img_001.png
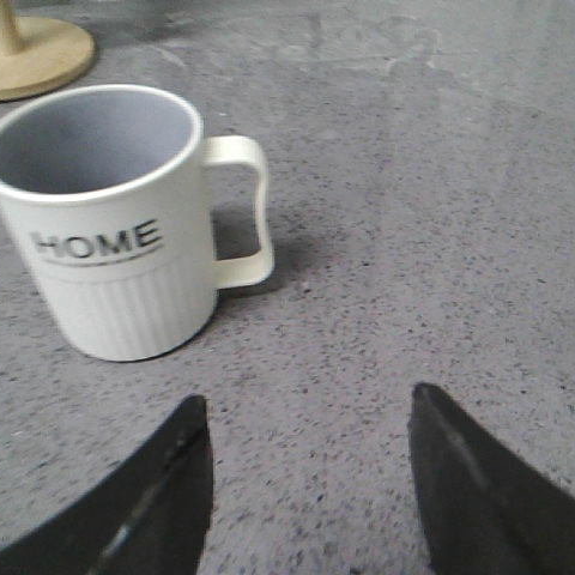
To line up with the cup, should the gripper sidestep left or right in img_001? Left.
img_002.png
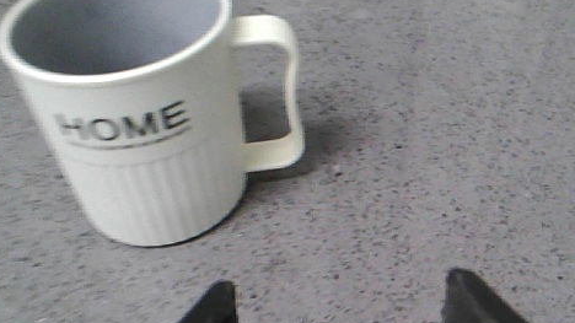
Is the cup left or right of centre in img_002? Left.
